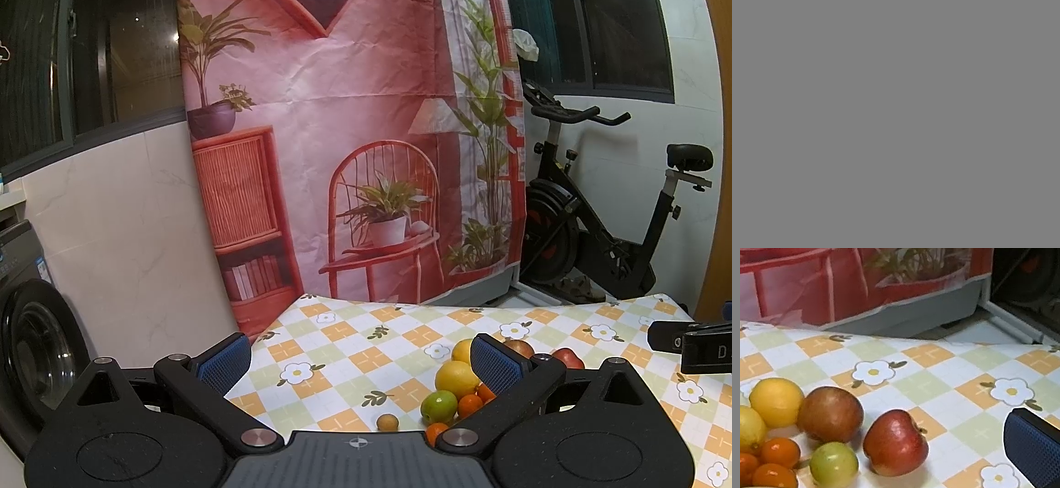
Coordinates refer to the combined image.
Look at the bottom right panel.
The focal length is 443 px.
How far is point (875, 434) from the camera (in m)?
0.41
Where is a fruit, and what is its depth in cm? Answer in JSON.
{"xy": [832, 414], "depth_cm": 44.2}
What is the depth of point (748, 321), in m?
1.12
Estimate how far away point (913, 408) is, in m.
0.51
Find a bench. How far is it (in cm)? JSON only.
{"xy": [999, 369], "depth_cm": 56.3}
